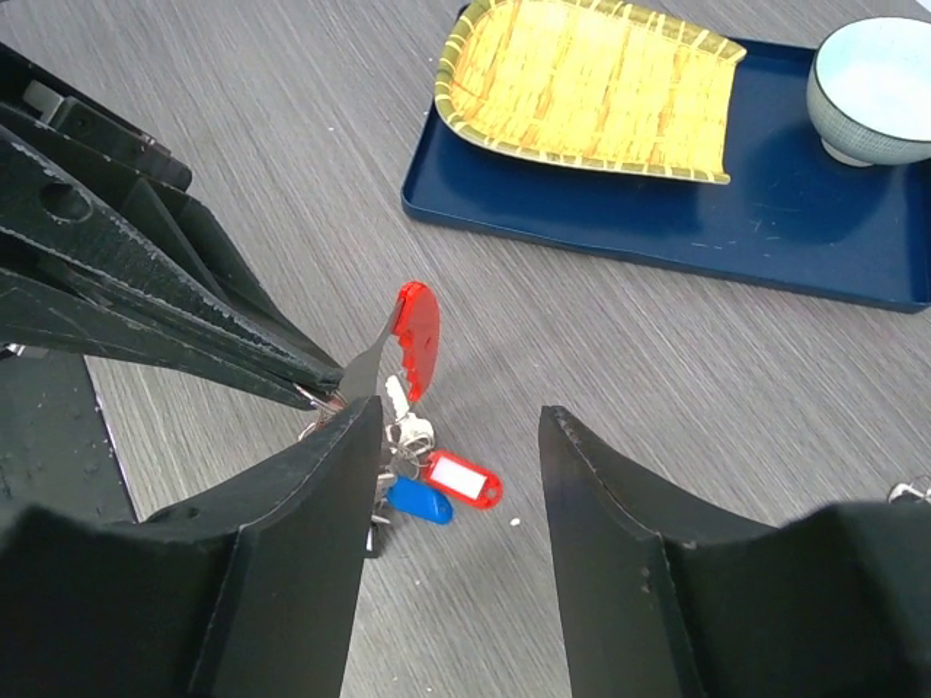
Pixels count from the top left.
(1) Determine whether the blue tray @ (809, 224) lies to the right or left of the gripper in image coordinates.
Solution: Right
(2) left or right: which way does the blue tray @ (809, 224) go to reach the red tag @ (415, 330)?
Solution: Left
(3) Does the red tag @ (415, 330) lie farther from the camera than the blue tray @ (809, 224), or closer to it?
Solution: Closer
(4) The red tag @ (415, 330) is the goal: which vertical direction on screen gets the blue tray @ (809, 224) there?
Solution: Down
